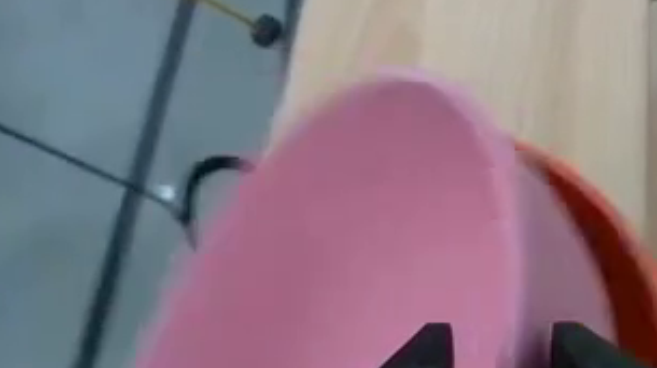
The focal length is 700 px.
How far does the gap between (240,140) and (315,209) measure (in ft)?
5.305

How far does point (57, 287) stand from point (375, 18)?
67.15 inches

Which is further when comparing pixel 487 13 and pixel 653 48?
pixel 653 48

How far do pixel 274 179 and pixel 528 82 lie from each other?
0.166m

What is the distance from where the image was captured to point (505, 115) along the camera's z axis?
0.325 meters

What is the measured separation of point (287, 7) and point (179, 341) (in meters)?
0.937

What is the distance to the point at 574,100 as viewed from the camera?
12.14 inches

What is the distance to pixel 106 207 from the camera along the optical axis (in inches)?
76.33

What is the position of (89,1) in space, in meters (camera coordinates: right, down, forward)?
(-0.719, -0.560, 2.357)

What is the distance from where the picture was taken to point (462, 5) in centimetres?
36.5

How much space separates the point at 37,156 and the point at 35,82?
27.8cm

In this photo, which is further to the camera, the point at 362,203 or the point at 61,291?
the point at 61,291

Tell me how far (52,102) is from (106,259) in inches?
24.29

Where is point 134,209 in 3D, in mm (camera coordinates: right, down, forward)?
(-480, 70, 1887)

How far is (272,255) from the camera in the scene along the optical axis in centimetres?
21.6

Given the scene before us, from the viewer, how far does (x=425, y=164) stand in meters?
0.176

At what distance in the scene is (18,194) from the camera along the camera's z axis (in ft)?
6.988

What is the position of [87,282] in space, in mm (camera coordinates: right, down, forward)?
(-590, 252, 1857)

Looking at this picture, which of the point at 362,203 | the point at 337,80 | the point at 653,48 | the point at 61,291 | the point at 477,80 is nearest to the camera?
the point at 362,203

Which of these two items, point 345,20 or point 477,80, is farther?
point 345,20

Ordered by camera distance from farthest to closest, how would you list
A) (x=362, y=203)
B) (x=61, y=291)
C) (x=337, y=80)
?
(x=61, y=291) > (x=337, y=80) > (x=362, y=203)

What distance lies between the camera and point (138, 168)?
1.940m

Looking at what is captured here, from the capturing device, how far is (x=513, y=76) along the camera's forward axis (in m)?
0.331
